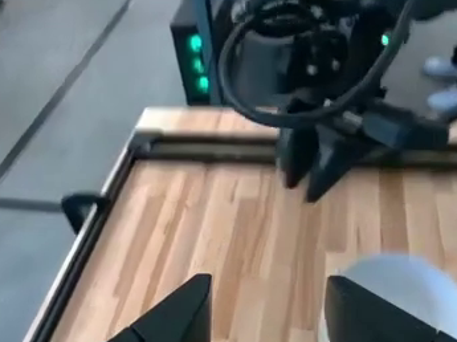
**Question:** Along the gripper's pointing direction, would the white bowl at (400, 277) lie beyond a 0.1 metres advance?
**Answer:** yep

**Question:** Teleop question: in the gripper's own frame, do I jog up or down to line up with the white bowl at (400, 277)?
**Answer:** down

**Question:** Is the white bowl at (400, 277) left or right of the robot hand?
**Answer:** right

